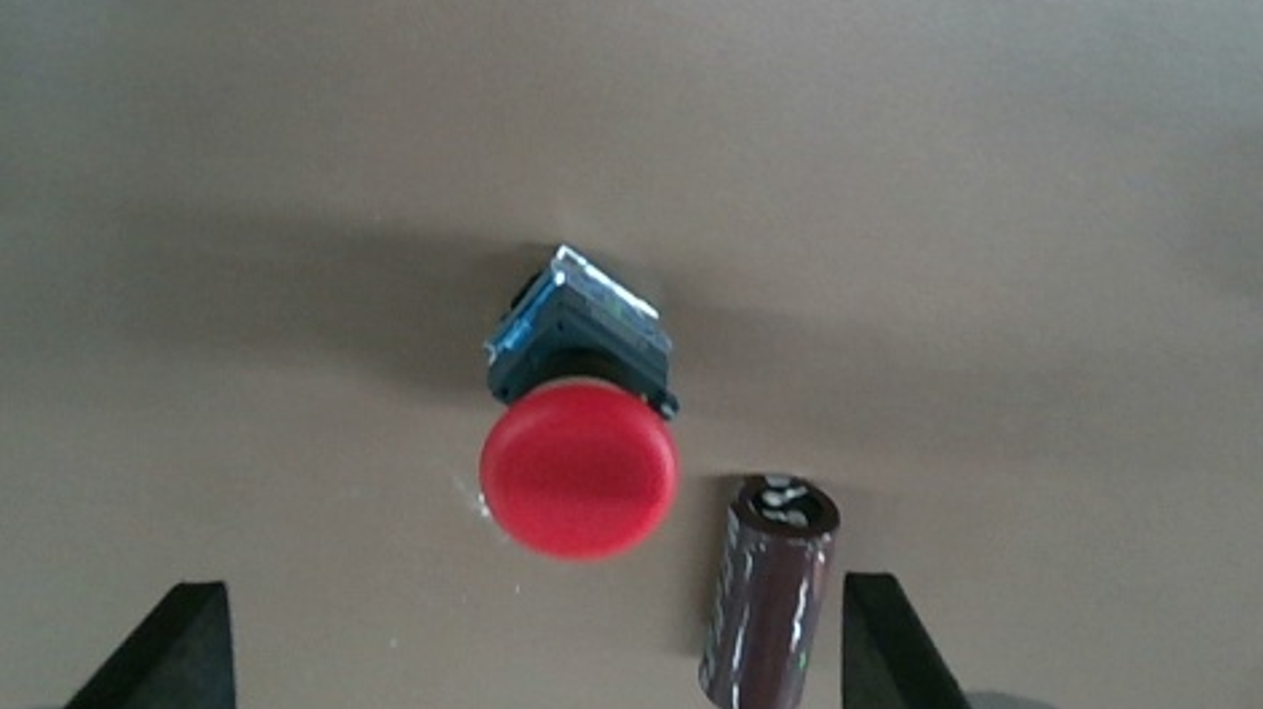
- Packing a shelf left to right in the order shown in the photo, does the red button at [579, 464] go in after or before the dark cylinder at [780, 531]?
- Before
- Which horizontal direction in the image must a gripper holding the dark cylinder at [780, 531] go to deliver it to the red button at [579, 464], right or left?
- Left
